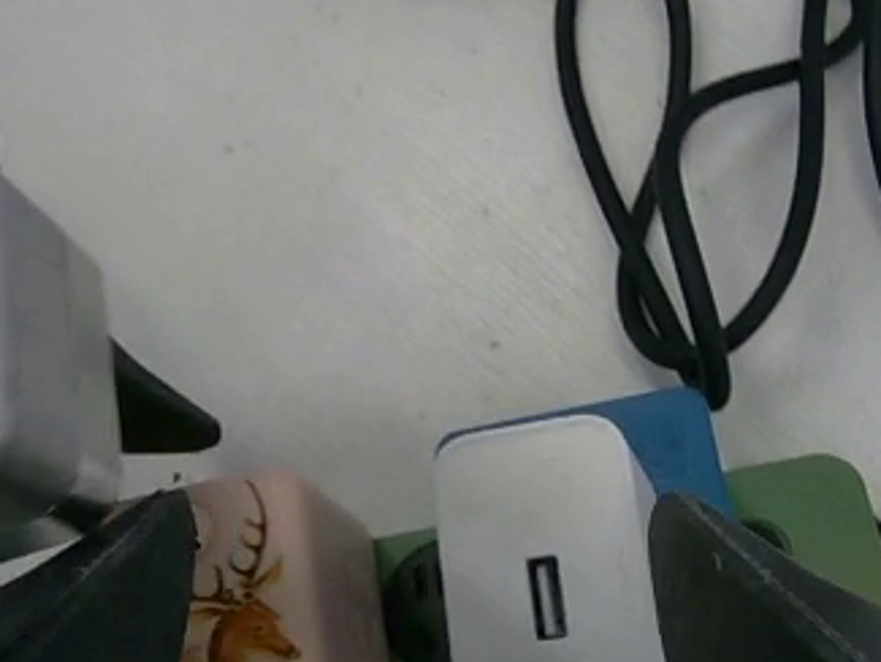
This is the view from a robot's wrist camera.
<question>Is the horizontal gap from the green power strip to the right edge bigger than half the image width?</question>
<answer>no</answer>
<question>Sliding the green power strip away from the white plug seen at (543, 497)? Push it left or right, as the camera sees it?</question>
<answer>right</answer>
